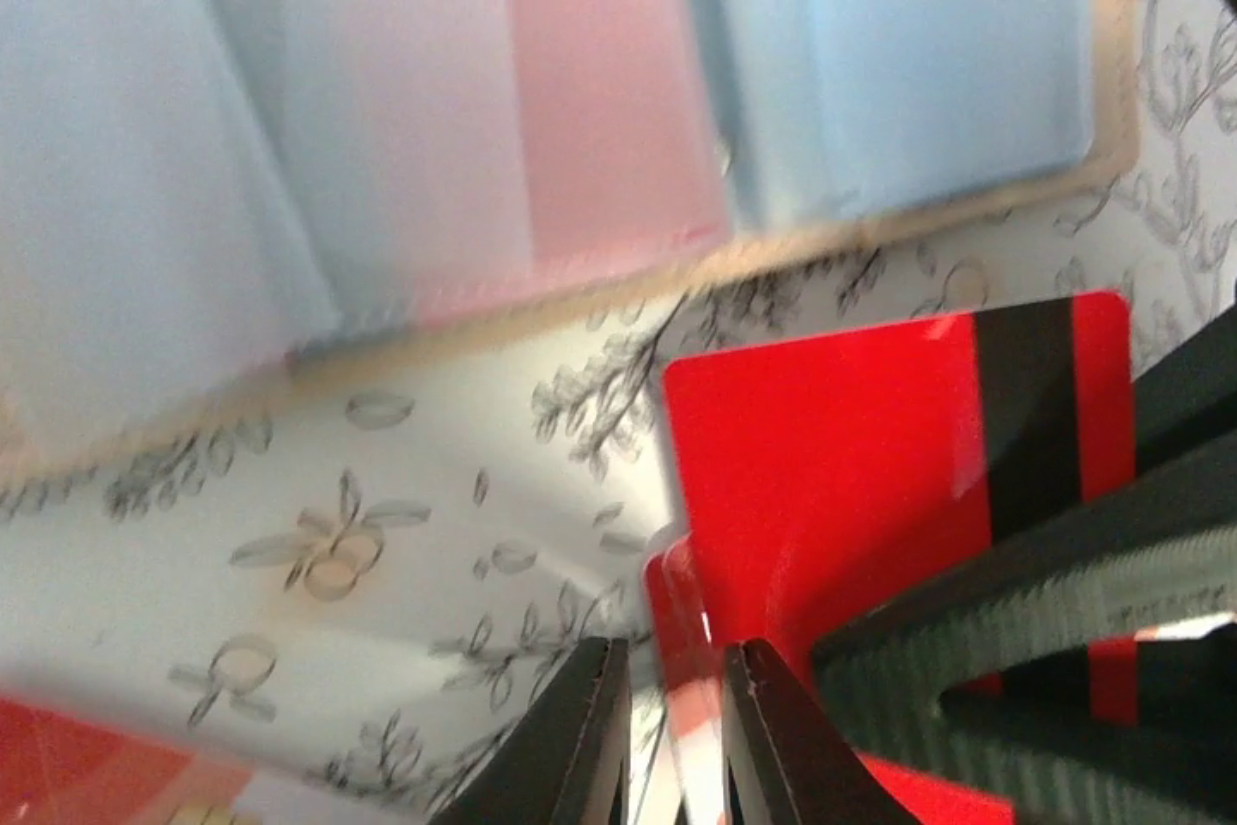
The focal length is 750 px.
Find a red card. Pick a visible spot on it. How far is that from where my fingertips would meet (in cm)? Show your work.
Where the fingertips would meet: pixel (678, 679), depth ≈ 9.5 cm
Red card: pixel (890, 442), depth ≈ 9.2 cm
Ahead = object depth − fingertip depth = 9.2 − 9.5 = -0.3 cm
Right of the fingertips ≈ 2.6 cm
Down from the fingertips ≈ -3.0 cm
Straight-line distance = √(ahead² + right² + down²) = √((-0.3)² + 2.6² + (-3.0)²) = 4.0 cm
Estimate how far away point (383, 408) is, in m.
0.081
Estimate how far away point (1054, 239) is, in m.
0.120
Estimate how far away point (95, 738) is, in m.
0.073
